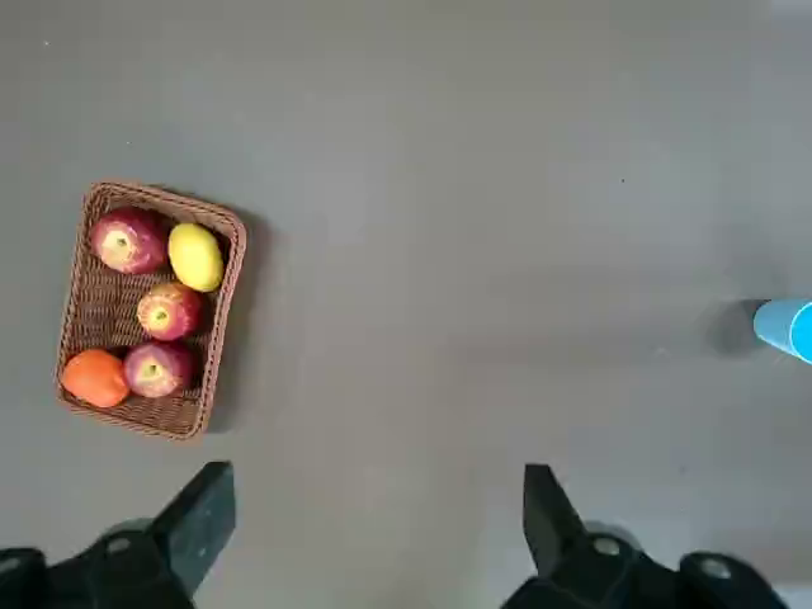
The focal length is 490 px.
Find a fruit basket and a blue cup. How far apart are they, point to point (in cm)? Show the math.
Fruit basket: pixel (99, 320), depth ~ 61.7 cm
Blue cup: pixel (782, 322), depth ~ 57.5 cm
Gap in the image plane ~ 83.0 cm
Depth gap = 61.7 - 57.5 = 4.2 cm
Straight-line distance = sqrt(gap in the image plane**2 + depth gap**2) = sqrt(83.0**2 + 4.2**2) = 83.1 cm
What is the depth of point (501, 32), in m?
0.579
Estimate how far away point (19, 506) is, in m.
0.685
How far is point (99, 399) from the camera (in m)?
0.587
